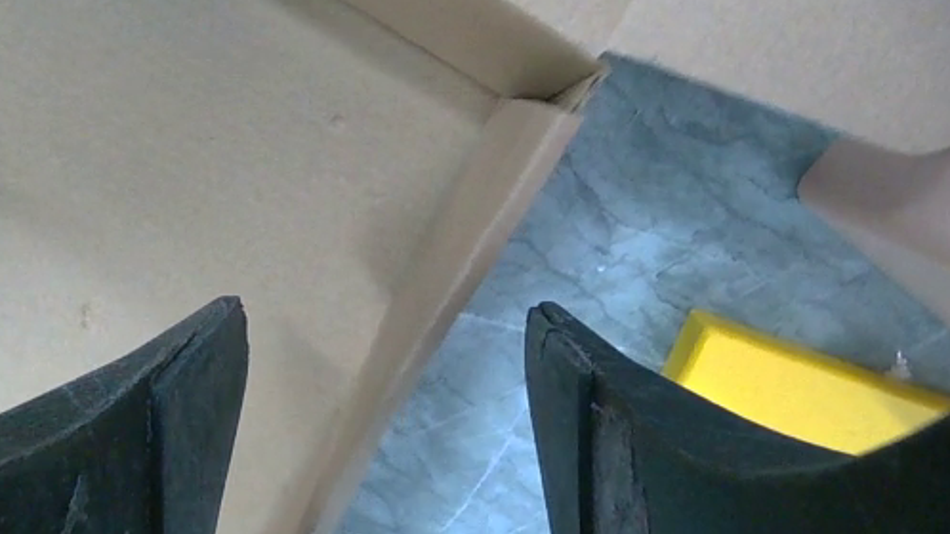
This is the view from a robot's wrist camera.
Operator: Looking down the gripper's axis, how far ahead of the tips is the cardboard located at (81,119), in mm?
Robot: 57
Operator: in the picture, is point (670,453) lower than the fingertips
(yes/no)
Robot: Yes
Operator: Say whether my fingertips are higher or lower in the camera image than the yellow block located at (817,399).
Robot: Higher
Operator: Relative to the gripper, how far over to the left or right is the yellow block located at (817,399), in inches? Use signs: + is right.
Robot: +4.0
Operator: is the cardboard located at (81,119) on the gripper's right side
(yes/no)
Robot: No
